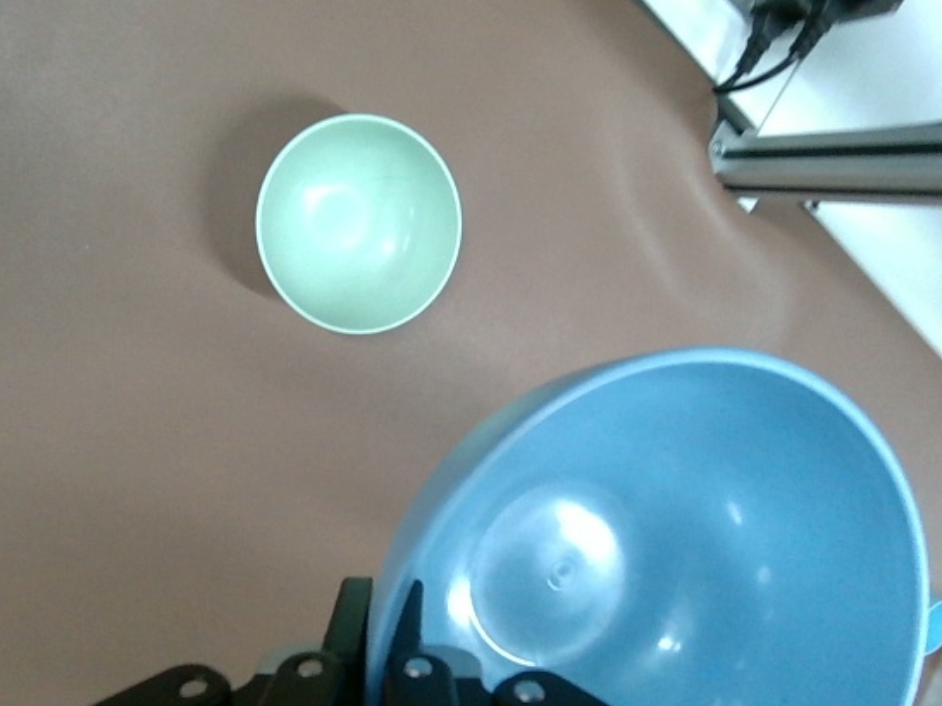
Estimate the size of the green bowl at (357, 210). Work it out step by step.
Actual span ≈ 13.6 cm
Opposite edges: (359, 114), (359, 333)
Span in pixels = 333 - 114 = 219 px
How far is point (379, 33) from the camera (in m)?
0.44
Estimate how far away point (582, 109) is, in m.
0.52
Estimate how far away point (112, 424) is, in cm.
44.6
